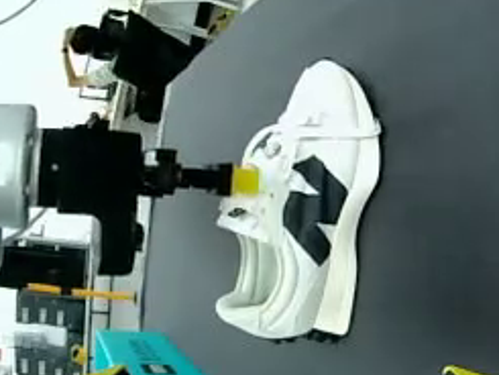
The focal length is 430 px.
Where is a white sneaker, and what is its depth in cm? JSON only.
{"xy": [316, 159], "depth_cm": 39.9}
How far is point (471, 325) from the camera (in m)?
0.297
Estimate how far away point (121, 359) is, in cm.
70.6
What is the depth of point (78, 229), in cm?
302.3
